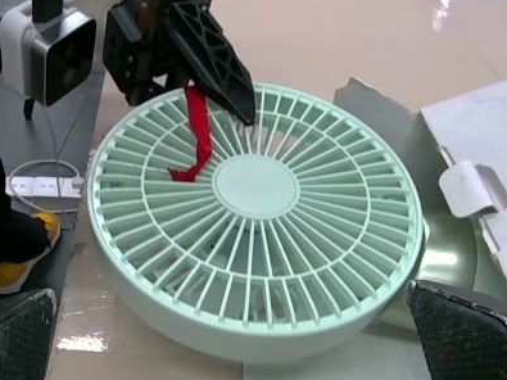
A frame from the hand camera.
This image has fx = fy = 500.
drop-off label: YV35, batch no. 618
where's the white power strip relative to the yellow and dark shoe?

The power strip is on the floor just above the shoe in the image, at the left side.

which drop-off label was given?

YV35

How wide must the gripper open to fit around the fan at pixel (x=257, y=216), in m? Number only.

0.138

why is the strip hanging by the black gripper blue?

It isn't blue, the strip there is red.

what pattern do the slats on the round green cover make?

They radiate outward like spokes from a plain round disc in the middle.

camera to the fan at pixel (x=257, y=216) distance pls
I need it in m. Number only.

0.214

